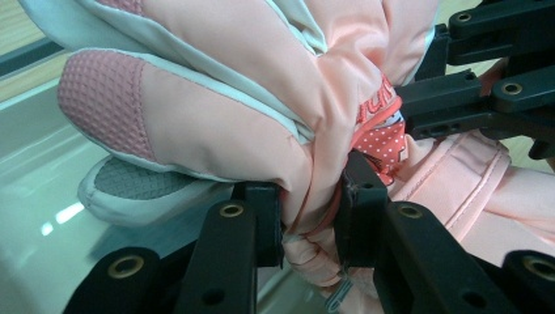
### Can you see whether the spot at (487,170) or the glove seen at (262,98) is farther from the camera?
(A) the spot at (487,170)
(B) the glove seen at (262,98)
(A) the spot at (487,170)

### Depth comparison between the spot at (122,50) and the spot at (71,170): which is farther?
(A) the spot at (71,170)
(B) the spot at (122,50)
(A) the spot at (71,170)

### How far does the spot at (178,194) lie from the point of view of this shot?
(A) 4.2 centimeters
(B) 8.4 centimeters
(B) 8.4 centimeters

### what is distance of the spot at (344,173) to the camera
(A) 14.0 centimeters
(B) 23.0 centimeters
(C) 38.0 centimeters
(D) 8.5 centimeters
(D) 8.5 centimeters

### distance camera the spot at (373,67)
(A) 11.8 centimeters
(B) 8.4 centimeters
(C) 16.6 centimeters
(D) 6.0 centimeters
(B) 8.4 centimeters

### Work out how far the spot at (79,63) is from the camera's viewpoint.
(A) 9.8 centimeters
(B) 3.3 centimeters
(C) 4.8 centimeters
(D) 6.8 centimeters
(D) 6.8 centimeters

